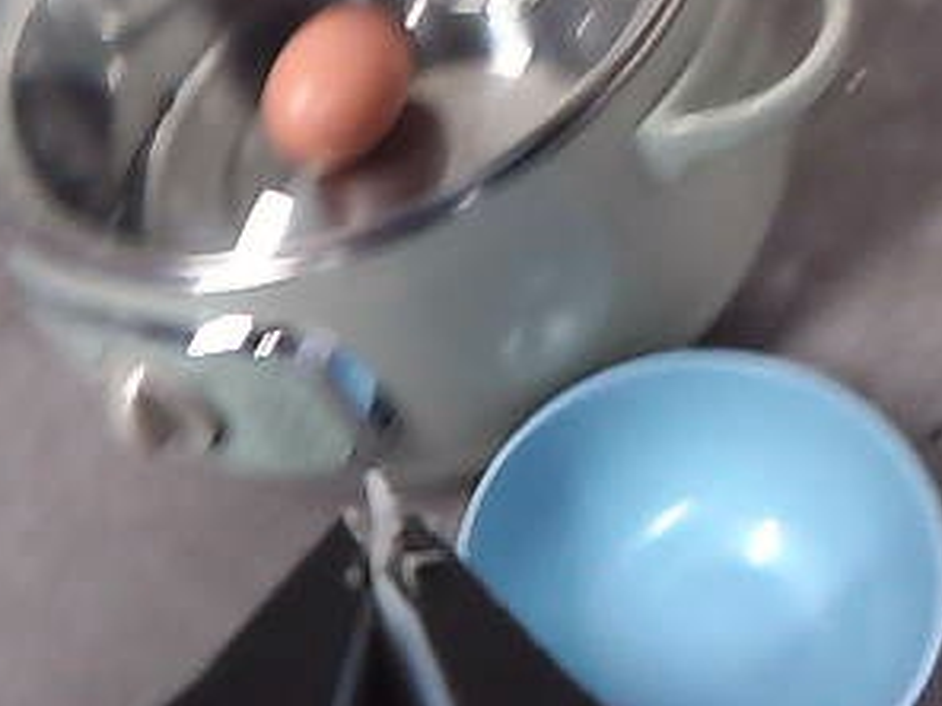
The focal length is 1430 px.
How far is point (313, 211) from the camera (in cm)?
48.4
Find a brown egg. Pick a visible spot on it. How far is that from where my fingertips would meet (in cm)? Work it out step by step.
Where the fingertips would meet: at (380, 549), depth ≈ 13.4 cm
Brown egg: at (338, 77), depth ≈ 45.0 cm
Forward = object depth − fingertip depth = 45.0 − 13.4 = 31.6 cm
Right of the fingertips ≈ -1.3 cm
Down from the fingertips ≈ -8.7 cm
Distance = √(forward² + right² + down²) = √(31.6² + (-1.3)² + (-8.7)²) = 32.8 cm
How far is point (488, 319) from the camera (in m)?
0.37
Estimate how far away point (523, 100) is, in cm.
49.1
